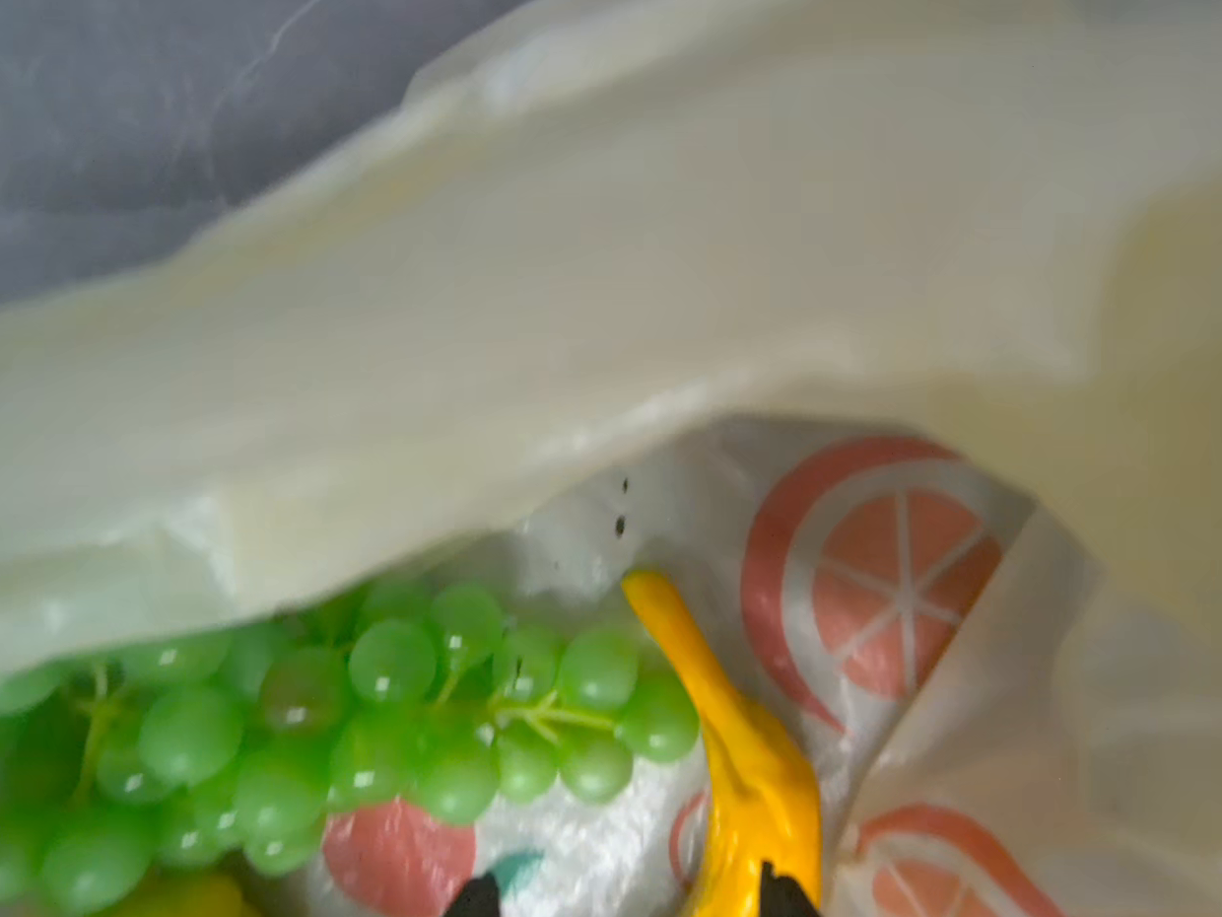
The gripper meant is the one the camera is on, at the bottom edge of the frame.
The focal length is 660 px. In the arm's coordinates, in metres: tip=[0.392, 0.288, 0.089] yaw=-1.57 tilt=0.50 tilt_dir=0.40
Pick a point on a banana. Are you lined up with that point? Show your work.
Banana: pixel (750, 781)
Going straight down, the gripper lands at: (663, 769)
Error right in the image ~ 0.019 m
Error up in the image ~ 0.001 m
Image right, in the arm's axes = (cos(yaw), sin(yaw)) = (cos(-1.57), sin(-1.57)) = (0.001, -1.000)
Image up, in the arm's axes = (-sin(yaw), cos(yaw)) = (1.000, 0.001)
Move = error right * image right + error up * image up = 0.019 * (0.001, -1.000) + 0.001 * (1.000, 0.001) = (0.001, -0.019) m
Goal = tip + move = (0.392, 0.288) + (0.001, -0.019) = (0.393, 0.269) m
Distance to move = sqrt(0.001**2 + (-0.019)**2) = 0.019 m
Lined up (within 0.02 m)? 0.019 < 0.02, so yes
